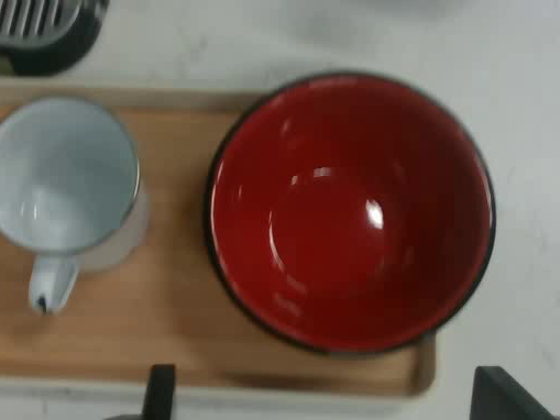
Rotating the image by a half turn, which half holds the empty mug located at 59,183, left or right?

right

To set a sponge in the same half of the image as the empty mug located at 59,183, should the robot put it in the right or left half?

left

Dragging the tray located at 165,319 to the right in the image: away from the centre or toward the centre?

toward the centre

